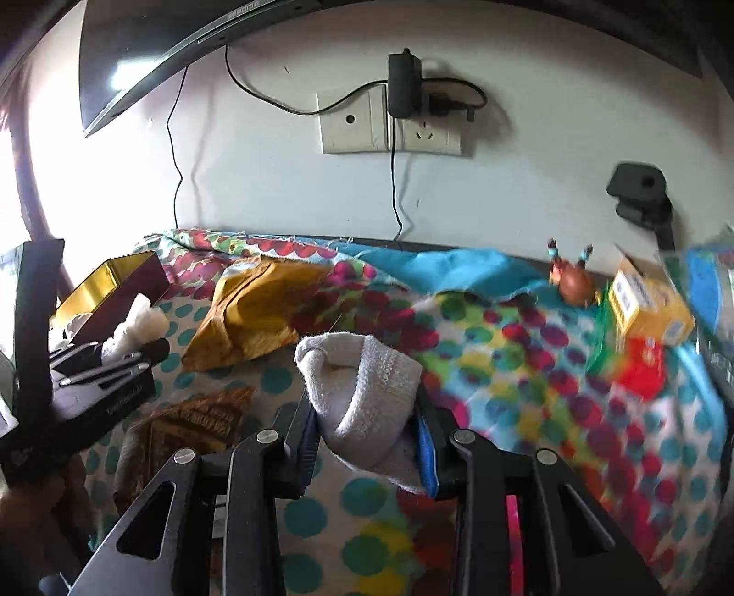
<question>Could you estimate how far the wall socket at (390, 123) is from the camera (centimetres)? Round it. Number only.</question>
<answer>26</answer>
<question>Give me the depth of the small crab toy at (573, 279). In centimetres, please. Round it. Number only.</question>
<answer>22</answer>
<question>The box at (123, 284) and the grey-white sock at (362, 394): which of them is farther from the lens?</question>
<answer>box</answer>
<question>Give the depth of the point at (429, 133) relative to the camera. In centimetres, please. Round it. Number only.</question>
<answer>26</answer>
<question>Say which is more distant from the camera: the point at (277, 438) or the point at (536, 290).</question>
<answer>point at (536, 290)</answer>
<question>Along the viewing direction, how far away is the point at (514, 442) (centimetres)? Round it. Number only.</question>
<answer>14</answer>
